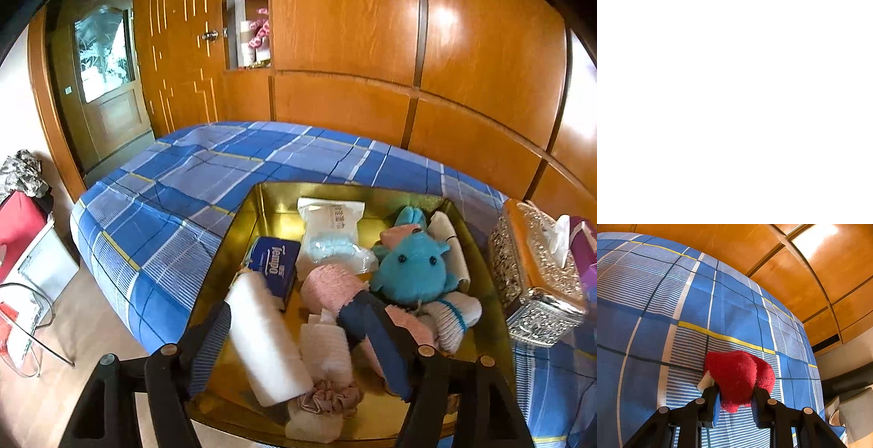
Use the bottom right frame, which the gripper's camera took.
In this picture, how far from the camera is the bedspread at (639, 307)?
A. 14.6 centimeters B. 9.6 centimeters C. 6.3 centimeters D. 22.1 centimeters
B.
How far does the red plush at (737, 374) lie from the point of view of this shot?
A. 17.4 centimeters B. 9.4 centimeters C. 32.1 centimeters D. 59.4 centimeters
B.
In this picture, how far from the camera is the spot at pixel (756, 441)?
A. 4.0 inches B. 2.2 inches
A.
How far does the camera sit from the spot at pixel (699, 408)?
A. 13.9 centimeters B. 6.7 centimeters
B.
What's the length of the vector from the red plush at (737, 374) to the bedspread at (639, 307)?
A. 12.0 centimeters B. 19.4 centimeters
A.
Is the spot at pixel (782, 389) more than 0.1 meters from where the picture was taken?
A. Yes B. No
A.
